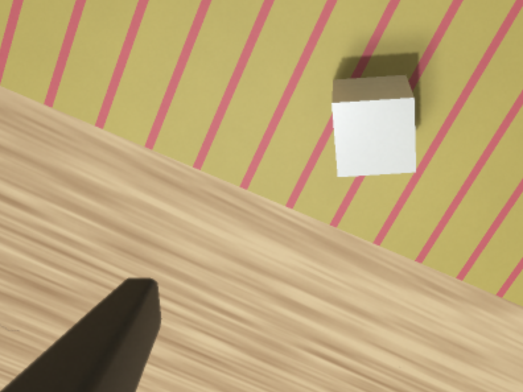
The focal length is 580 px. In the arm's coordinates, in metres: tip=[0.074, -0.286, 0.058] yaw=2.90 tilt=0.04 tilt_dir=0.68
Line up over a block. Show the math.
Block: at (374, 126)
Spot straight below the gripper: (359, 113)
Error right in the image ≈ 0.005 m
Error up in the image ≈ -0.005 m
Image right, in the arm's axes = (cos(yaw), sin(yaw)) = (cos(2.90), sin(2.90)) = (-0.971, 0.239)
Image up, in the arm's axes = (-sin(yaw), cos(yaw)) = (-0.239, -0.971)
Move = error right × image right + error up × image up = 0.005 × (-0.971, 0.239) + (-0.005) × (-0.239, -0.971) = (-0.004, 0.006) m
New position = tip + move = (0.074, -0.286) + (-0.004, 0.006) = (0.070, -0.280) m
Distance to move = √((-0.004)² + 0.006²) = 0.007 m
Lined up to begin with (within 0.02 m)? 0.007 < 0.02, so yes
